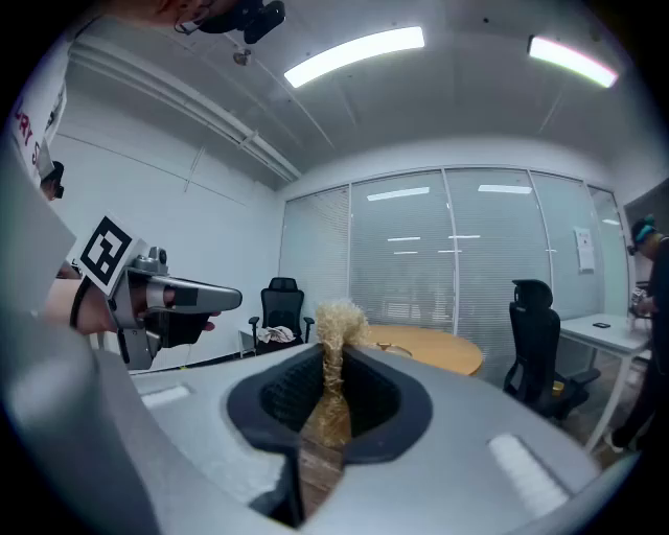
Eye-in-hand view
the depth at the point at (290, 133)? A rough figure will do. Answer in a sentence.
Seen from the camera, the point at (290, 133) lies at a depth of 2.1 m.

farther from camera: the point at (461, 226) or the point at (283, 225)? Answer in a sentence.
Depth comparison of the point at (461, 226) and the point at (283, 225): the farther is the point at (283, 225).

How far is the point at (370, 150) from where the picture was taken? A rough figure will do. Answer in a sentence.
The range from the camera to the point at (370, 150) is 1.9 m.

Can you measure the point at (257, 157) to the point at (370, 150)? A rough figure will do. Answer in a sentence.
Going straight from the point at (257, 157) to the point at (370, 150) covers 1.6 m.

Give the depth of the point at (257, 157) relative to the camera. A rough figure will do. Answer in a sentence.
Looking through the camera, the point at (257, 157) is about 1.9 m away.

